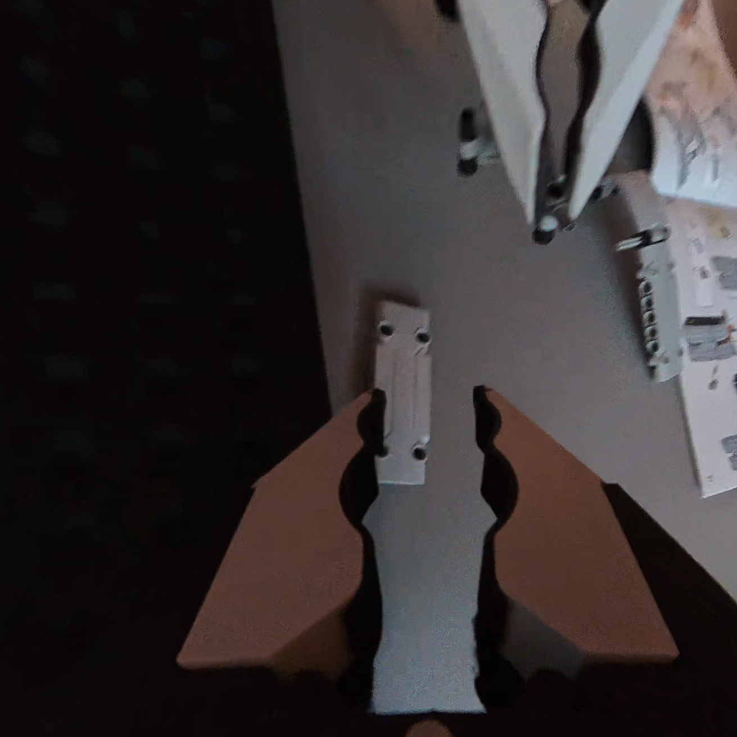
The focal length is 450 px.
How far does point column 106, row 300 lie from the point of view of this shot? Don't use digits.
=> one hundred forty-four millimetres
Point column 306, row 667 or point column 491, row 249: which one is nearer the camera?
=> point column 306, row 667
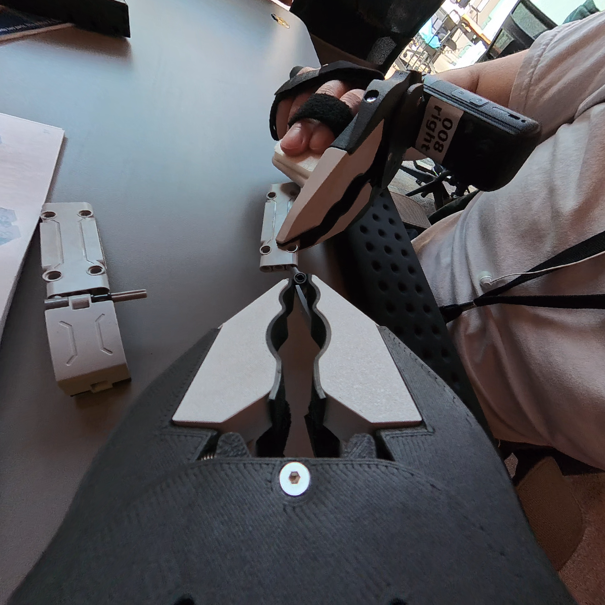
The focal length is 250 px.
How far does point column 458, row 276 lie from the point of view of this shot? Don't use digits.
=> two hundred ninety-nine millimetres
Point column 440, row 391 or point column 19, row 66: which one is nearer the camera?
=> point column 440, row 391
